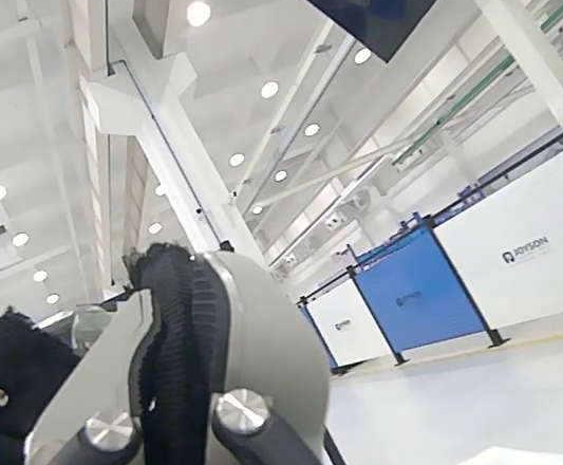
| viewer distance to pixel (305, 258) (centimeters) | 612 |
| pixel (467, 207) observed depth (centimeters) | 380 |
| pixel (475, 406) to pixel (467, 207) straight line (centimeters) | 150 |
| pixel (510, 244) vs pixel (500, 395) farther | pixel (510, 244) |
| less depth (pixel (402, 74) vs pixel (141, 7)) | pixel (141, 7) |
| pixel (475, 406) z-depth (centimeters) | 279 |
